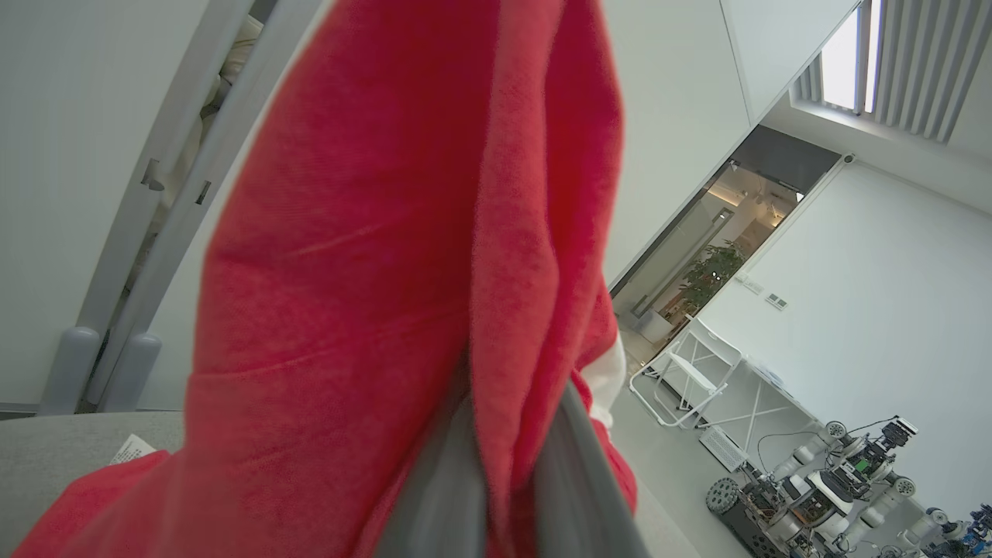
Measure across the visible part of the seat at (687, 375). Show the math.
True span ~ 53.6 cm
Opposite edges: (662, 350), (712, 400)
Apparent span = sqrt((712 - 662)**2 + (400 - 350)**2) = 71 px
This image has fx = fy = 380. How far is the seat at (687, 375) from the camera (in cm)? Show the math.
Depth = focal length * true span / apparent span = 380 * 53.6 / 71 = 286.9 cm
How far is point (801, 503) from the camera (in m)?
1.829
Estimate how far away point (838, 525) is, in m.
1.721
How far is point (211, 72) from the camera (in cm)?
41.6
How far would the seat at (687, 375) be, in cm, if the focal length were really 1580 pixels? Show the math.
Depth = focal length * true span / apparent span = 1580 * 53.6 / 71 = 1192.8 cm
